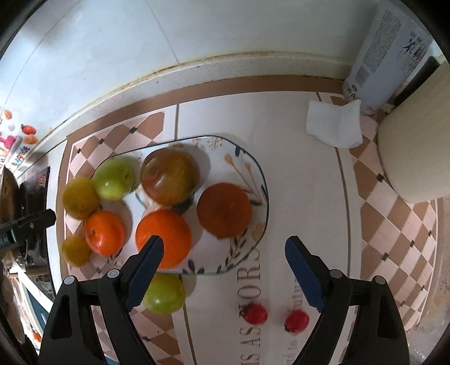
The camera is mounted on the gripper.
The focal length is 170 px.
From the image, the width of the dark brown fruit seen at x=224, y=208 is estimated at 4.9 cm.
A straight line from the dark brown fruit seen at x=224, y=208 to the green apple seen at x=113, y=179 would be 14.3 cm long.
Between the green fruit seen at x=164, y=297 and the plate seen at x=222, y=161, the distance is 17.1 cm.
